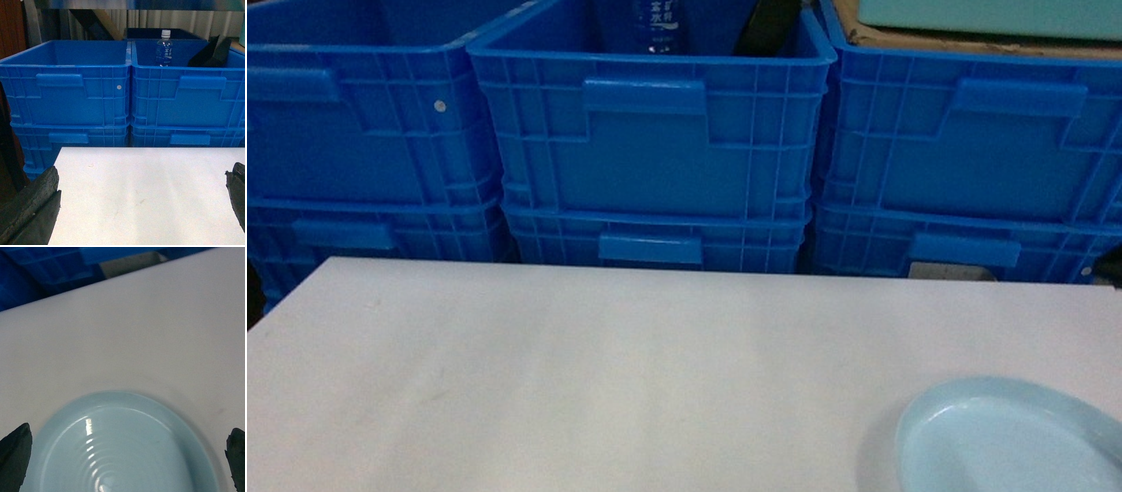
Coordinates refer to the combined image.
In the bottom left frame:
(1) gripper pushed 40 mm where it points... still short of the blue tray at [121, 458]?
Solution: Yes.
